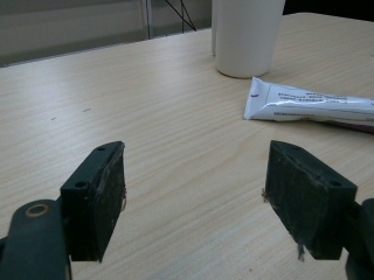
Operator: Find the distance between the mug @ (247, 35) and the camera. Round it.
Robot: ~28cm
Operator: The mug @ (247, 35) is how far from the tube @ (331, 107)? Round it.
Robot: ~12cm
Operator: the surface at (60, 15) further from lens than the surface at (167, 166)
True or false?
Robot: True
